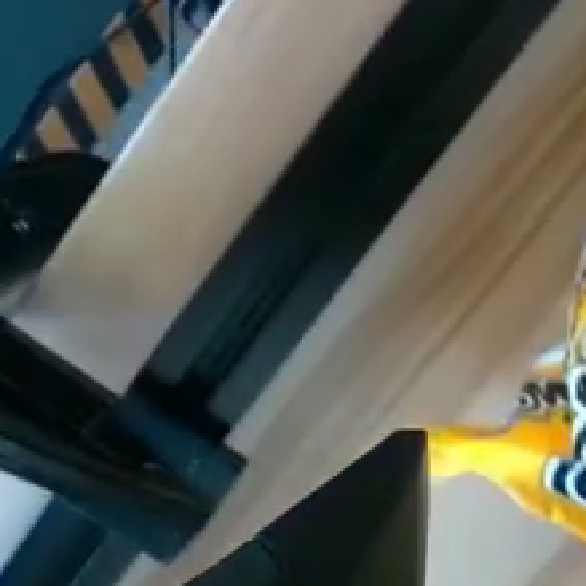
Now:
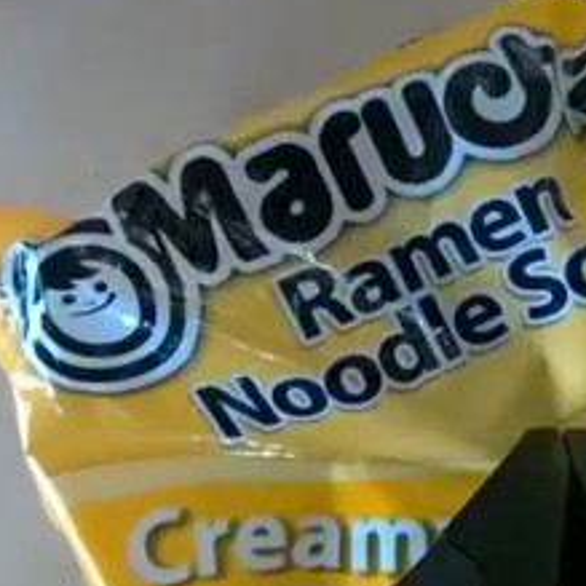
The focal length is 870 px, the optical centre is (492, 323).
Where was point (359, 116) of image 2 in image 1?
moved
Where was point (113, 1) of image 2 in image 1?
out of view
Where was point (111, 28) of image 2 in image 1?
out of view
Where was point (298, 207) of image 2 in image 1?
moved
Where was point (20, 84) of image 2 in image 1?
out of view
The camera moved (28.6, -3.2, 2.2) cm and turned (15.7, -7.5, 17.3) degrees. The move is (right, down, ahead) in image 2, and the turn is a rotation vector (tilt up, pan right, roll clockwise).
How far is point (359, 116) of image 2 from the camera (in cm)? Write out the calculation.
Match in image 1: it moved, so can't triangulate
Estimated depth ≈ 10.7 cm
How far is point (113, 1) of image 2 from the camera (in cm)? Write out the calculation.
Match in image 1: out of view, so can't triangulate
Estimated depth ≈ 13.4 cm
